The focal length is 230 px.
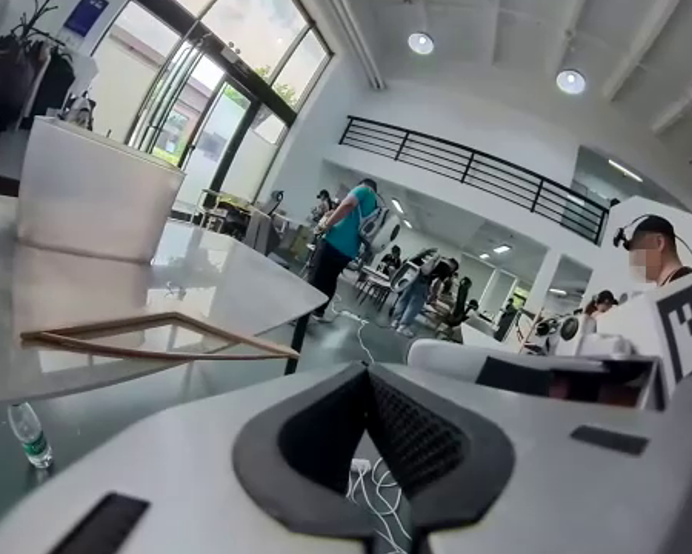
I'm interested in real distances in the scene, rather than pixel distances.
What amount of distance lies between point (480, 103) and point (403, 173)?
245.2cm

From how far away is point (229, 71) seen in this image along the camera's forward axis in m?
2.508

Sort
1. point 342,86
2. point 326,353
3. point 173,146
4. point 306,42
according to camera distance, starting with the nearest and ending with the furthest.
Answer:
point 326,353 → point 173,146 → point 306,42 → point 342,86

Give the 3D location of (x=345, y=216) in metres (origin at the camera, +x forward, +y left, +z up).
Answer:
(1.939, 0.010, 0.519)

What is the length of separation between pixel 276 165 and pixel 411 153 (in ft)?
9.404

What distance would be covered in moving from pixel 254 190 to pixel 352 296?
2832mm

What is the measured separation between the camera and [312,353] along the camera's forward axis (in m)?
1.912

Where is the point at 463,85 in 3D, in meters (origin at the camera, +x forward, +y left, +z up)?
(3.840, -2.654, 4.299)

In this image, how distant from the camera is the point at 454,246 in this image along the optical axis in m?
6.627

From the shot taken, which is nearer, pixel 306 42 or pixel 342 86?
pixel 306 42

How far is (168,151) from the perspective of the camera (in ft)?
8.453

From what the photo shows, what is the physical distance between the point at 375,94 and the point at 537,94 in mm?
3842

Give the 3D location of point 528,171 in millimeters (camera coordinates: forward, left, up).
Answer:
(3537, -3610, 2011)

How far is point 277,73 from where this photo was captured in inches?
123.89

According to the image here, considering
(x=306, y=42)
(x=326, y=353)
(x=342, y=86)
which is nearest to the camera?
(x=326, y=353)

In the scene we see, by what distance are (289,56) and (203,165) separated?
2.548m

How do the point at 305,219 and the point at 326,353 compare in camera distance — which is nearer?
the point at 326,353

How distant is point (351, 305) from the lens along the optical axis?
140.00 inches

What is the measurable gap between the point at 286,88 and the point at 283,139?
100.6 cm

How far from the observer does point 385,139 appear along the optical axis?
15.254 feet

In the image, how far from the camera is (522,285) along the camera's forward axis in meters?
5.955

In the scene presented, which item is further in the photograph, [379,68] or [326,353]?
[379,68]

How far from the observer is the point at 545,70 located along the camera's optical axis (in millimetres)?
2791
